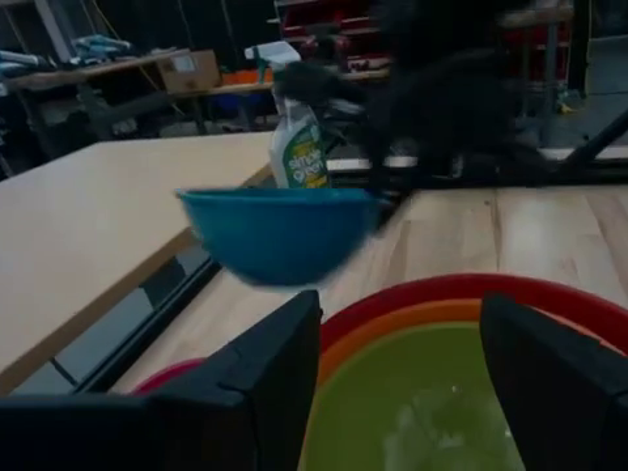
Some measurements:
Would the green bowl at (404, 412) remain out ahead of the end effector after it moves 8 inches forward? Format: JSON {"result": false}
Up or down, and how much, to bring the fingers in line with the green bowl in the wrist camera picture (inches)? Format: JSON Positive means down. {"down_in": 6.3}
